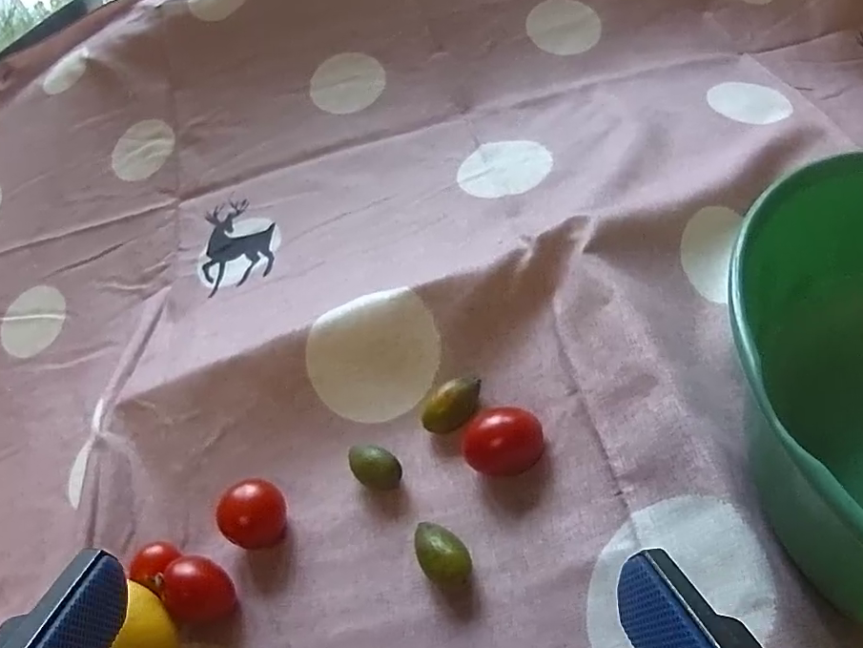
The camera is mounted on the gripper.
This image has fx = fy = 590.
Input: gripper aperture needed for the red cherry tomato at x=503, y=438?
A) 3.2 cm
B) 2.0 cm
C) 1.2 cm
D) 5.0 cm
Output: A
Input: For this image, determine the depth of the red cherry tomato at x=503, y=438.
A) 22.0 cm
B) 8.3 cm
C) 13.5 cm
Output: A
